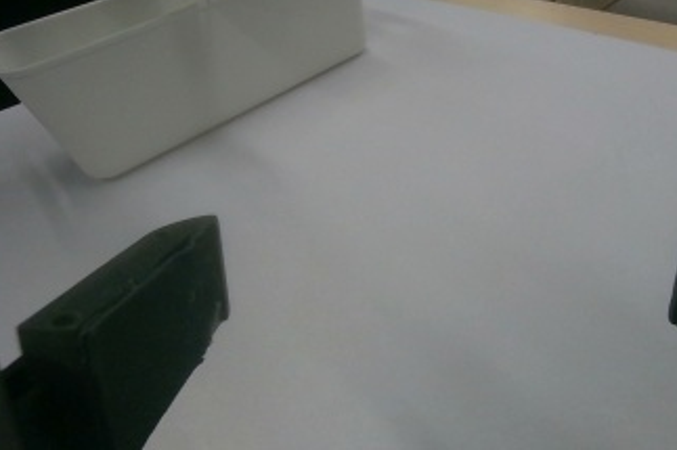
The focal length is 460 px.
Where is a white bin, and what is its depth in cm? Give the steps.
Location: (170, 51)
Endpoints: (33, 112), (361, 4)
Size in the image = √((361 - 33)² + (112 - 4)²) = 345 px
Actual size ≈ 25.6 cm
Depth = focal length · actual size / size in the image = 460 · 25.6 / 345 = 34.1 cm
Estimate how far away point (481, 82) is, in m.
0.373
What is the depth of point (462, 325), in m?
0.215
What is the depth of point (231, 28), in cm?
33.7
